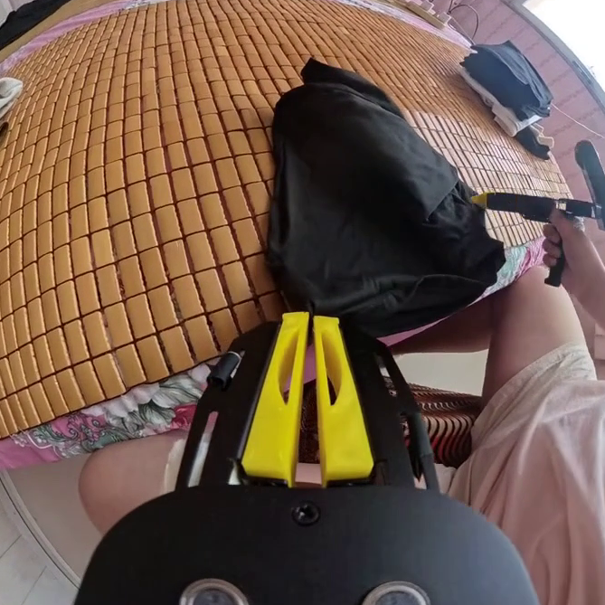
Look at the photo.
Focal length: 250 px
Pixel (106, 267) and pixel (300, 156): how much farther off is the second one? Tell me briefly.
Just about 2.4 inches.
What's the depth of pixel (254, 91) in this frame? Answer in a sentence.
Pixel (254, 91) sits about 11.6 inches away.
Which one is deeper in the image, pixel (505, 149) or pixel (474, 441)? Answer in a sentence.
Pixel (505, 149) lies farther out.
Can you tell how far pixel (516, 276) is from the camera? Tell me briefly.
Maybe 16.4 inches.
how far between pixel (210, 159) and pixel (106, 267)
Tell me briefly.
Approximately 6.4 inches.
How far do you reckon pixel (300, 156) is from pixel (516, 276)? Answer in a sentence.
The distance is about 19.2 inches.
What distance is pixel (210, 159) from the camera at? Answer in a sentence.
I'd estimate 10.1 inches.
